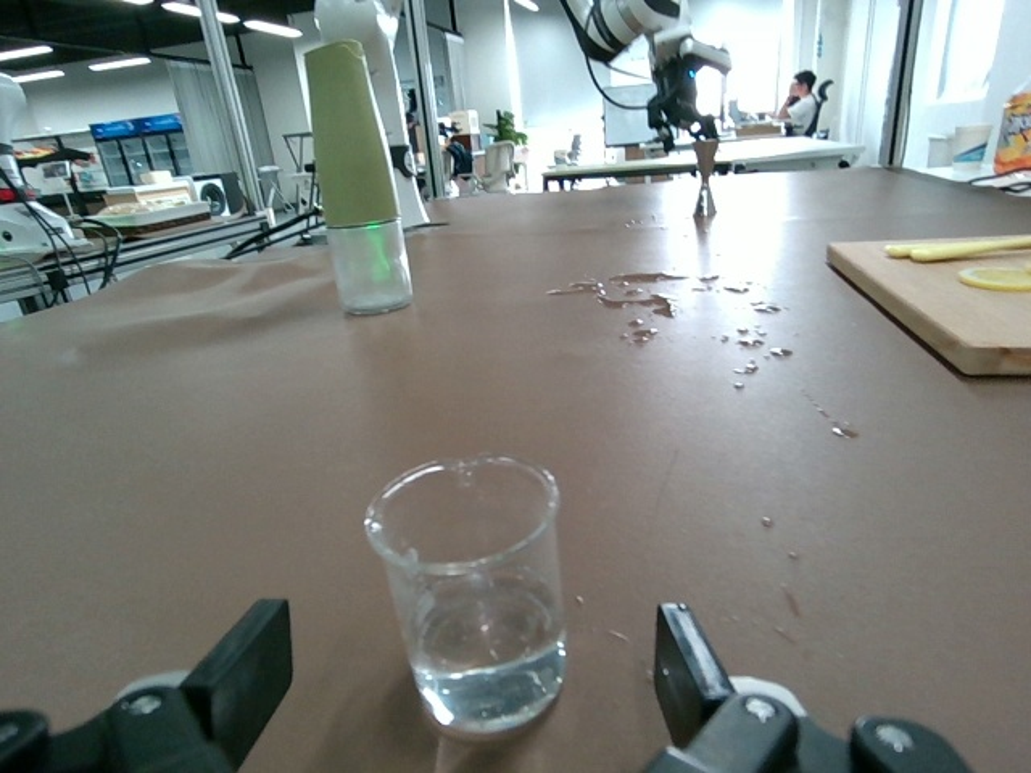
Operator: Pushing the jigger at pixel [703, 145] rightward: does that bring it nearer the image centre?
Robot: no
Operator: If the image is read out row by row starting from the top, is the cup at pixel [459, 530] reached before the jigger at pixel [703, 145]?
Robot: no
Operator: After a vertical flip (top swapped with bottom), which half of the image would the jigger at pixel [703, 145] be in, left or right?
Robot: right
